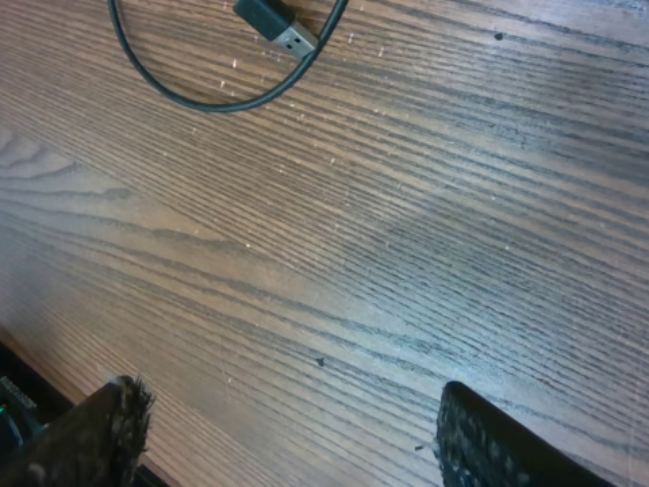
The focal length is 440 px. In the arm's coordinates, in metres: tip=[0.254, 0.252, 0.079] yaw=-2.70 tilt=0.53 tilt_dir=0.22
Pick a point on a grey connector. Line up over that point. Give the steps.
Grey connector: at (296, 39)
Spot straight below the gripper: (413, 270)
Gap right in the picture ≈ -0.049 m
Gap up in the picture ≈ 0.084 m
Picture right, in the arm's axes = (cos(yaw), sin(yaw)) = (cos(-2.70), sin(-2.70)) = (-0.904, -0.427)
Picture up, in the arm's axes = (-sin(yaw), cos(yaw)) = (0.427, -0.904)
Move = gap right × picture right + gap up × picture up = -0.049 × (-0.904, -0.427) + 0.084 × (0.427, -0.904) = (0.080, -0.055) m
New position = tip + move = (0.254, 0.252) + (0.080, -0.055) = (0.334, 0.197) m
Distance to move = √(0.080² + (-0.055)²) = 0.097 m
Lined up to begin with (within 0.02 m)? 0.097 ≥ 0.02, so no
